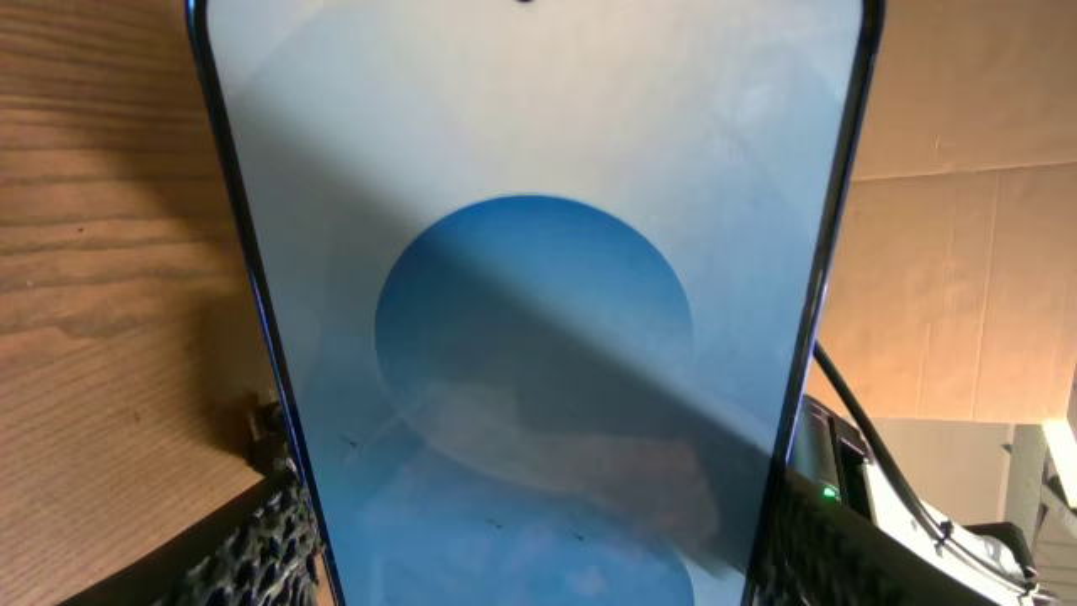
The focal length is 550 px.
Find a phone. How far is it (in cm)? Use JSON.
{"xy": [535, 175], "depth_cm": 6.9}
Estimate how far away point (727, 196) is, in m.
0.068
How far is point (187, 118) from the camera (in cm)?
26.1
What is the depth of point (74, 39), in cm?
21.4
